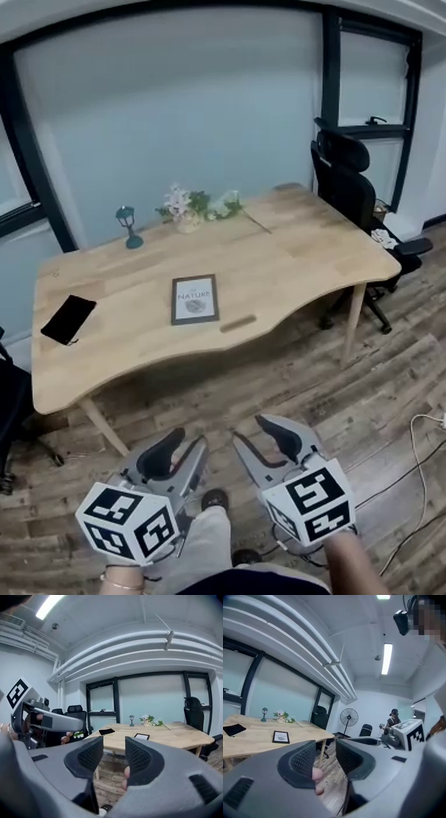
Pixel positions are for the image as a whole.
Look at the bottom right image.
Q: How far apart are the fan at (348, 718) and point (324, 696) in real space, point to point? Answer in m. Round it.
A: Approximately 1.5 meters
Q: How far apart are point (297, 680) and point (347, 709) in real space, point to point? Answer in m. Round it.
A: Approximately 2.3 meters
Q: How far apart are point (299, 656) and point (350, 692) in real space, point to point? Answer in m. Round it.
A: Approximately 2.1 meters
Q: How far apart are point (382, 710) and point (378, 692) in real space, point to point? Answer in m. Round it.
A: Approximately 0.9 meters
Q: At what distance from the camera does point (299, 656) appear? Answer in m. Round it.
A: Approximately 0.9 meters
Q: Along the viewing direction, how far away is point (297, 680)? Answer in m. Round it.
A: Approximately 1.3 meters
Q: At what distance from the camera does point (324, 696) appear? Answer in m. Round it.
A: Approximately 2.3 meters
